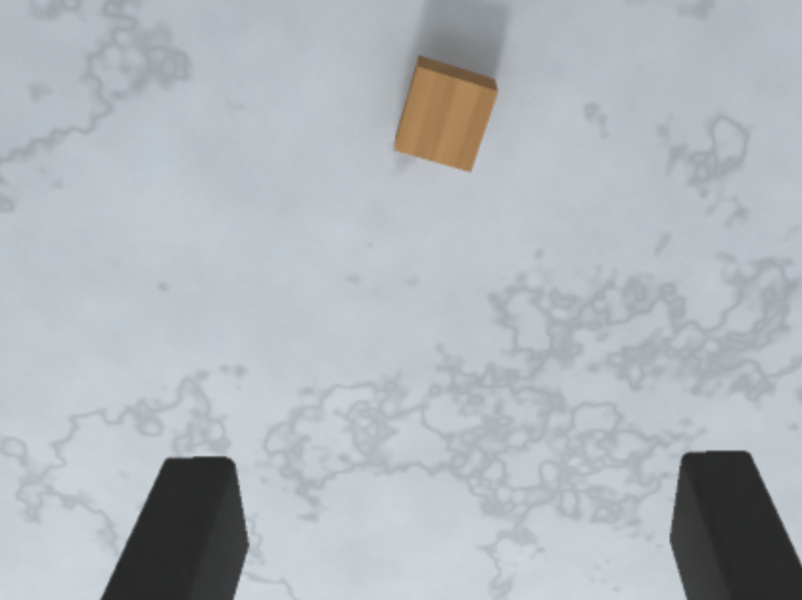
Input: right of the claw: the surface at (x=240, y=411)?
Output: No
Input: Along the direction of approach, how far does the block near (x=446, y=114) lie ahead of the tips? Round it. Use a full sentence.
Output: The fingertips would draw even with the block near (x=446, y=114) after a forward move of 20 centimeters.
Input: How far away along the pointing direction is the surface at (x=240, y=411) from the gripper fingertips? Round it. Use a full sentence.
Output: The gripper's remaining advance to be level with the surface at (x=240, y=411) is 21 centimeters.
